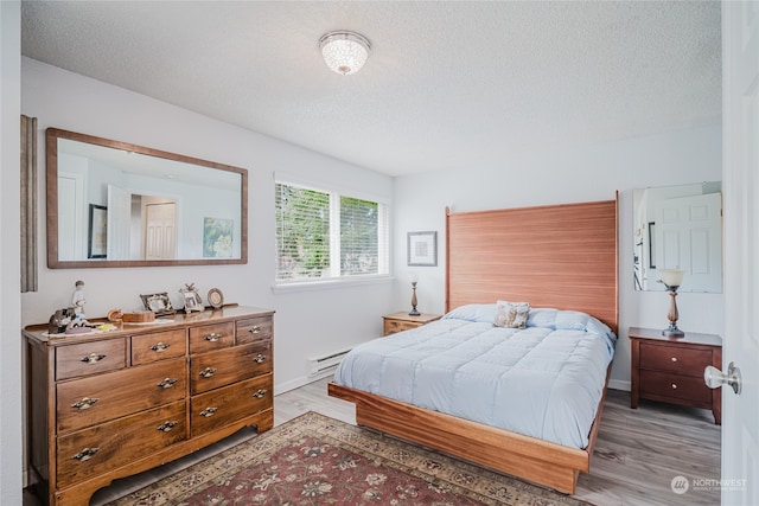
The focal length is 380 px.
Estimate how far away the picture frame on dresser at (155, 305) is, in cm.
269.1
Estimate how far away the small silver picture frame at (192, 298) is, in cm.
285.5
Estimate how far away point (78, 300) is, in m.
2.296
